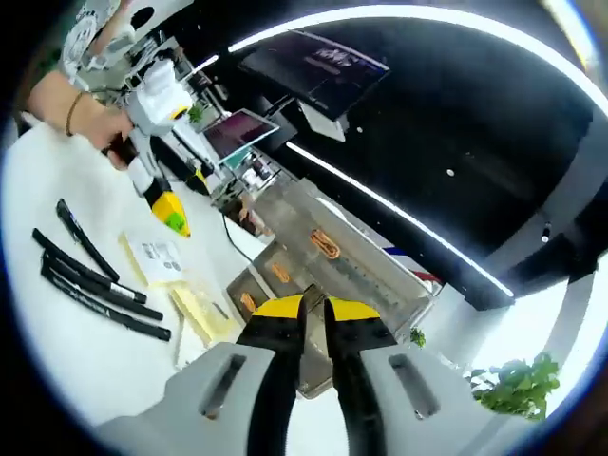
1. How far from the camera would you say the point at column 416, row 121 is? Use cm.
206.9 cm.
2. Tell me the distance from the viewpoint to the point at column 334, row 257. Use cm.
17.6 cm.
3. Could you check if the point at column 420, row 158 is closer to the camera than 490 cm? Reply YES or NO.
YES.
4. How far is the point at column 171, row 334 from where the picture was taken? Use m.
0.135 m.
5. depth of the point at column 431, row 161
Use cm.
233.6 cm.
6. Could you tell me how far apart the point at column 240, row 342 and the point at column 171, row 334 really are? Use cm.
14.9 cm.
